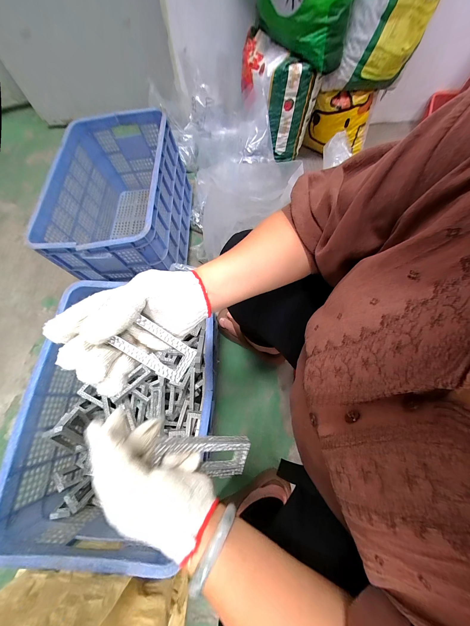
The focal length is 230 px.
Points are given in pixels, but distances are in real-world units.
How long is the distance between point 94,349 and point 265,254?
216mm

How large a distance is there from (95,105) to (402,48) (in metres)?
1.277

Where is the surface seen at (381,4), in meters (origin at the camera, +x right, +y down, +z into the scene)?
(0.516, -1.088, 0.798)

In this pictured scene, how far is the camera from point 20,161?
3.350 ft

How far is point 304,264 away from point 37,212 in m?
0.754

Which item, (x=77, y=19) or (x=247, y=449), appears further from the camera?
(x=77, y=19)

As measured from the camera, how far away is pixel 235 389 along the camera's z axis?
2.357 feet

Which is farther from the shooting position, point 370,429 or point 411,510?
point 370,429

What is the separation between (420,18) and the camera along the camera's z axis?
75.4cm

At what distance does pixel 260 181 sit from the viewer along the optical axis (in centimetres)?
82.8

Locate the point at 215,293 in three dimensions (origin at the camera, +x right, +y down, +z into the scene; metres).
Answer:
(-0.023, -0.024, 0.271)

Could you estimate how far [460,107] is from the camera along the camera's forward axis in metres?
0.156

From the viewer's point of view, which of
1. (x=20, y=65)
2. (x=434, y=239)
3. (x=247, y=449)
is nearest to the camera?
(x=434, y=239)

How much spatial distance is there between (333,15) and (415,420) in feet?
3.577

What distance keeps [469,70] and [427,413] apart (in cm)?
206.6

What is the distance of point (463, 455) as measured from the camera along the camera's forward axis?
130 mm

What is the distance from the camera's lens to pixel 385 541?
0.152 m

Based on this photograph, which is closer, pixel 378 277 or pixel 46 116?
pixel 378 277

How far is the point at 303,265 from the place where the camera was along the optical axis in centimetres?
30.2

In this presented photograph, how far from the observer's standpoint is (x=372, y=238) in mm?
227

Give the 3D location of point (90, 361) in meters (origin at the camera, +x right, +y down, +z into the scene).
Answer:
(-0.141, 0.047, 0.222)

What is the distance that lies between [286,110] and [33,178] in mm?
1100

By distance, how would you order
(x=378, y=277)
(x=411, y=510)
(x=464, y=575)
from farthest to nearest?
(x=378, y=277) > (x=411, y=510) > (x=464, y=575)
